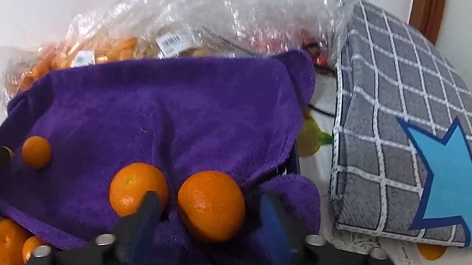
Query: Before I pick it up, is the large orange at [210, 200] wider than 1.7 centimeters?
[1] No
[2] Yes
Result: 2
